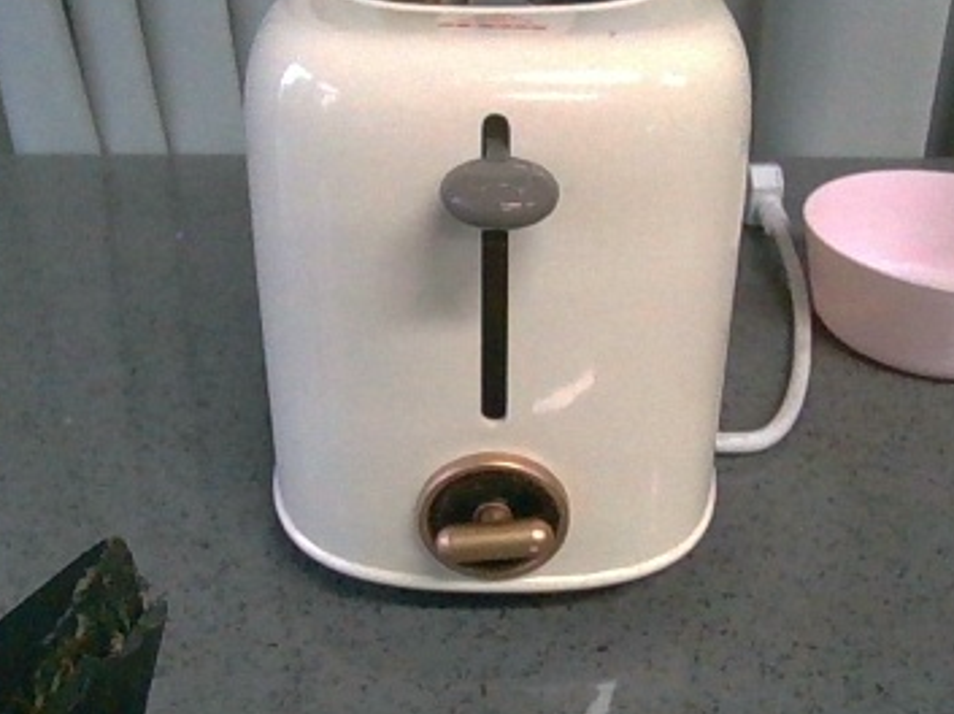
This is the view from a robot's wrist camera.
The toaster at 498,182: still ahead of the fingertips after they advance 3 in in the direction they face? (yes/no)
Yes
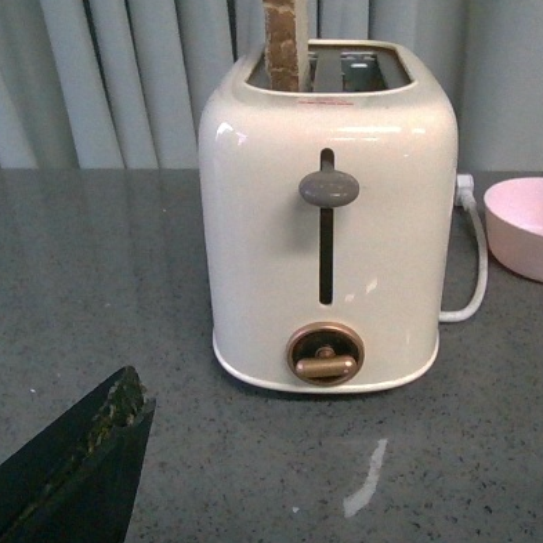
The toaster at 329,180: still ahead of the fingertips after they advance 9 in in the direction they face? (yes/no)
No
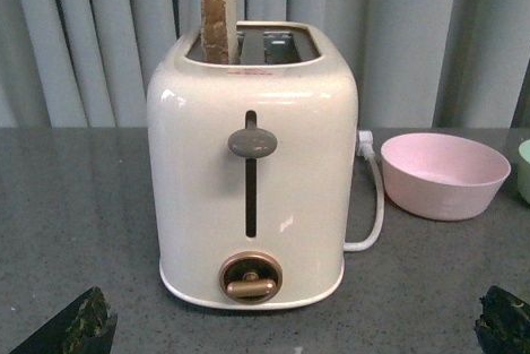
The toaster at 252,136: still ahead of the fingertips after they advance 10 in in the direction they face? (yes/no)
No
